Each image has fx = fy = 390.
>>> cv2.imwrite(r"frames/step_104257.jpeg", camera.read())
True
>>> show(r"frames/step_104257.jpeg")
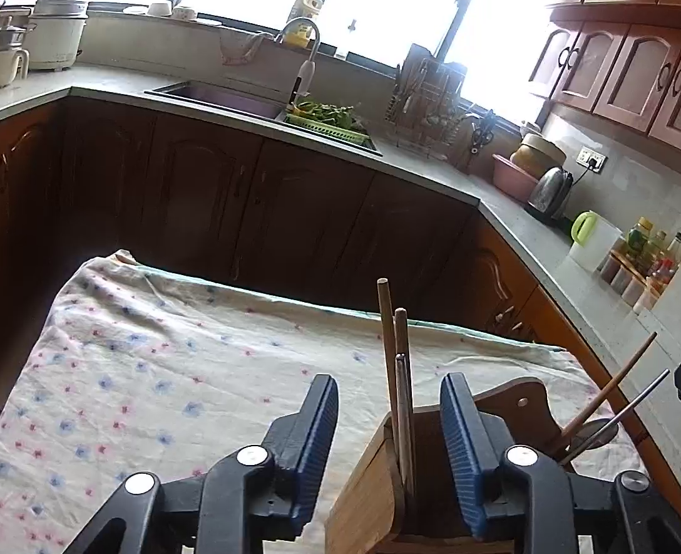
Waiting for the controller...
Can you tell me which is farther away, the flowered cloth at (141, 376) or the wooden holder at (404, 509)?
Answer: the flowered cloth
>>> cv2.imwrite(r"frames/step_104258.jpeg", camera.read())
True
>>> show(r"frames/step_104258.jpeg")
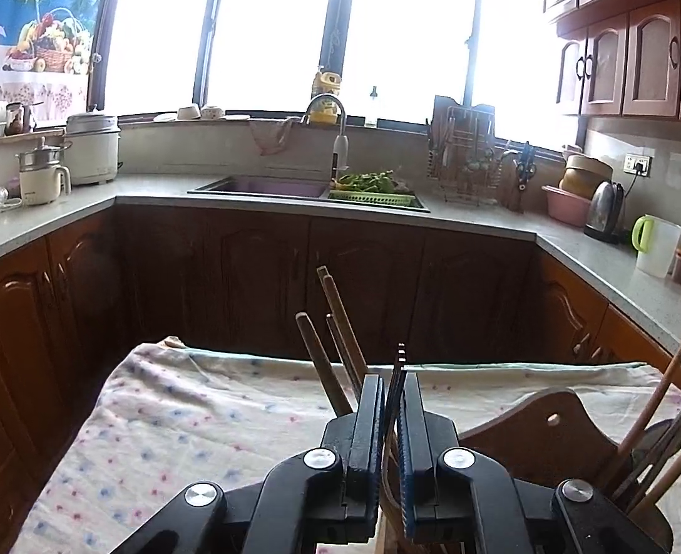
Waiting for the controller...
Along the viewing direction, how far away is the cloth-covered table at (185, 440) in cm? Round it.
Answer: around 33 cm
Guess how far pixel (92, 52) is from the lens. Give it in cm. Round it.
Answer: around 155 cm
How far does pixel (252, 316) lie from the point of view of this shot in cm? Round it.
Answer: around 131 cm
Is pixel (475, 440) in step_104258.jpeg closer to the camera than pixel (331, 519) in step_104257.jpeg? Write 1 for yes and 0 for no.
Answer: 1
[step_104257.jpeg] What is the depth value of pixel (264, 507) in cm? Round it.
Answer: around 6 cm
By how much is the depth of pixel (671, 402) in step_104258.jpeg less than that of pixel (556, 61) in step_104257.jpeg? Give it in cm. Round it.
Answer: 91 cm
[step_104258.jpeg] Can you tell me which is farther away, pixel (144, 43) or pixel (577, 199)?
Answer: pixel (144, 43)
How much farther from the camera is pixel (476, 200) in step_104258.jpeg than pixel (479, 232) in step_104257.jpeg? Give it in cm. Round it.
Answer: 33 cm
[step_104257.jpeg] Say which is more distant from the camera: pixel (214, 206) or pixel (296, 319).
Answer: pixel (214, 206)
